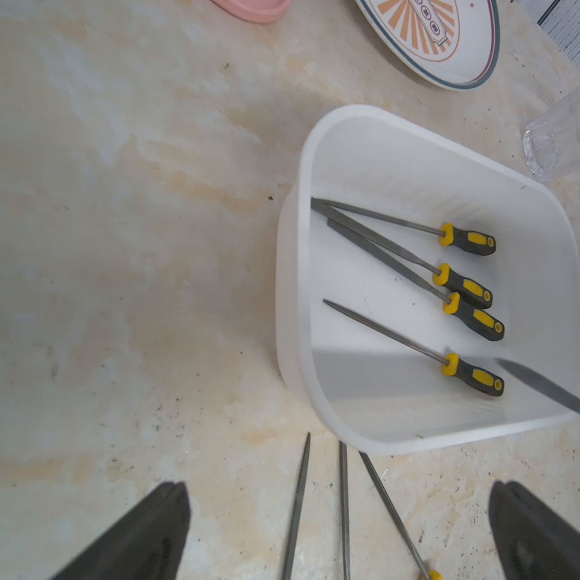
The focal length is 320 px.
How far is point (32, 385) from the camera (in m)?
0.138
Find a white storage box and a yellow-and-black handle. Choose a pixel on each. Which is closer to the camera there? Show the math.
White storage box: at (378, 391), depth ~ 22.4 cm
Yellow-and-black handle: at (474, 242), depth ~ 26.6 cm
Comparison: 22.4 < 26.6
Answer: white storage box
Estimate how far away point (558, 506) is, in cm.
32.2
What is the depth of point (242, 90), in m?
0.202
